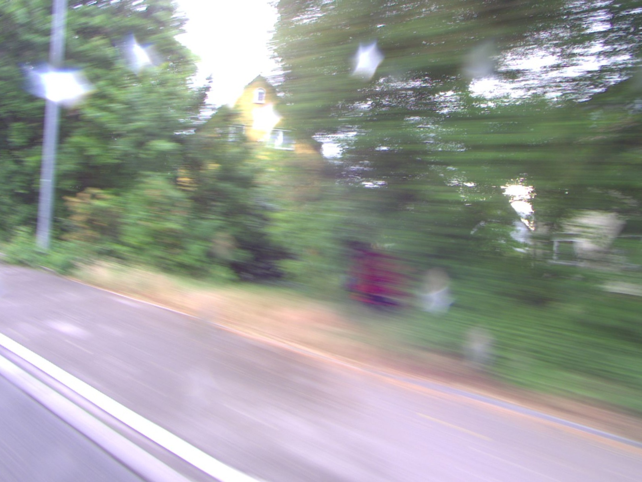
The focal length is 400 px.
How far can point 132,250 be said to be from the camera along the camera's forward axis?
9261 millimetres

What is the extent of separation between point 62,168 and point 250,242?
5.00 metres

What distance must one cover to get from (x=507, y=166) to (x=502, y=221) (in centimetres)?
139

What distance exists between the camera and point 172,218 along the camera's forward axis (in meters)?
9.32

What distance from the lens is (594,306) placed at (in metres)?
4.08

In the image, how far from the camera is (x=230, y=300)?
23.9 feet

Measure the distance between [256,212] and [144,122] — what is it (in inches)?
169

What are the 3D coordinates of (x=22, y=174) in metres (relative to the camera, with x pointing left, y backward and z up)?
(8.30, -11.60, 1.78)

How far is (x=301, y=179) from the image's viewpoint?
557 centimetres

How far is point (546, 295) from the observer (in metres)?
4.46

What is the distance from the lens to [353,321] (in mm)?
6982

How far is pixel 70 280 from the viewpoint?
327 inches

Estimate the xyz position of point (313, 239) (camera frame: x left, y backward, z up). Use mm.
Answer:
(150, -9120, 40)

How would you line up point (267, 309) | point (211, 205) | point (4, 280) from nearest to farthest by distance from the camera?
point (267, 309), point (4, 280), point (211, 205)

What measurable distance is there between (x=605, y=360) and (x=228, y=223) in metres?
9.53

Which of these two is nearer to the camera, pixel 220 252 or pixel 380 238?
pixel 380 238

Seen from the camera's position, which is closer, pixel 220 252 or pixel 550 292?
pixel 550 292

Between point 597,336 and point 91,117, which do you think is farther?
point 91,117

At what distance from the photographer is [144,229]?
9.34 m

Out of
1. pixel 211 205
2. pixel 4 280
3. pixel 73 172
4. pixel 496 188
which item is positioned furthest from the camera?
pixel 211 205

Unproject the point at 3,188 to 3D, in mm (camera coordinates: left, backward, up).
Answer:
(8316, -10944, 1319)

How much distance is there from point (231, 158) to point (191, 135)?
1202 millimetres

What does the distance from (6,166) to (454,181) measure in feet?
39.4
